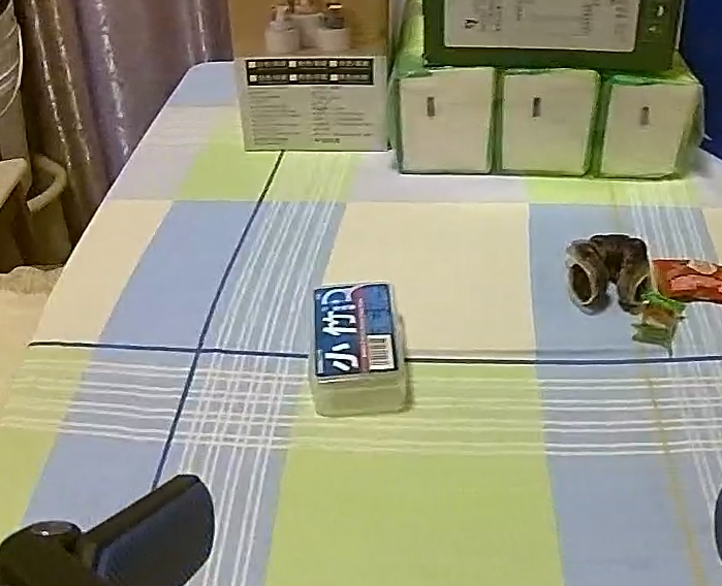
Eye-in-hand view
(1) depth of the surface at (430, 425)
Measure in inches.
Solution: about 17.4 inches
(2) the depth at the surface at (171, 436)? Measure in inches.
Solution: about 17.6 inches
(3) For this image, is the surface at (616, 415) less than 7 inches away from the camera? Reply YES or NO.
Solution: NO
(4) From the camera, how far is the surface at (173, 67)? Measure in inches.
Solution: about 66.1 inches
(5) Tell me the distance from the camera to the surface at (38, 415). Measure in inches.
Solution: about 18.2 inches
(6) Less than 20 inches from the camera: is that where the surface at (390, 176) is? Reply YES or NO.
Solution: NO
